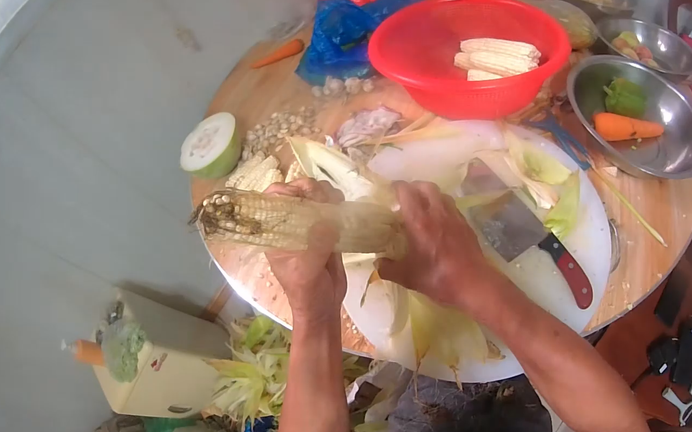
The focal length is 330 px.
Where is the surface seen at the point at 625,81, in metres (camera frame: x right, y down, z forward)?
(0.503, -0.264, 0.414)

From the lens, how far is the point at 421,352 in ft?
1.281

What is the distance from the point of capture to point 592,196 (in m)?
0.396

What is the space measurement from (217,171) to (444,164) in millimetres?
439

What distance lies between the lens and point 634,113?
0.432 metres

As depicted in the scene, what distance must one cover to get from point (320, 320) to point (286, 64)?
786mm

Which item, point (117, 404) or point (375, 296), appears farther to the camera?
point (117, 404)

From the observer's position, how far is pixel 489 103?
0.481 m

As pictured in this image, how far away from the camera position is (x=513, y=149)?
471 mm

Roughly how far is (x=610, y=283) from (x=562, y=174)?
0.183 metres

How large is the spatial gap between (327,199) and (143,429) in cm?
130.5

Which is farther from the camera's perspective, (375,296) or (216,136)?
(216,136)

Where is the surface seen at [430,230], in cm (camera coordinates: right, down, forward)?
(8.2, 1.4, 31.7)

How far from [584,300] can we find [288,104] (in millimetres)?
720

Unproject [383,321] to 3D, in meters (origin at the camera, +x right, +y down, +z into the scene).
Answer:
(0.052, 0.149, 0.451)

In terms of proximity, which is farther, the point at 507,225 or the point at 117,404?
the point at 117,404

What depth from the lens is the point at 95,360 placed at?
710 mm

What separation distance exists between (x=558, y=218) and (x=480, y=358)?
22.5 centimetres

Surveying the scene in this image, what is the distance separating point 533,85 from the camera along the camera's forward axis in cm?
46.8

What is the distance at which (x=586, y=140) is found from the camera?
46.3 centimetres

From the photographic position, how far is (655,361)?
18.03 inches
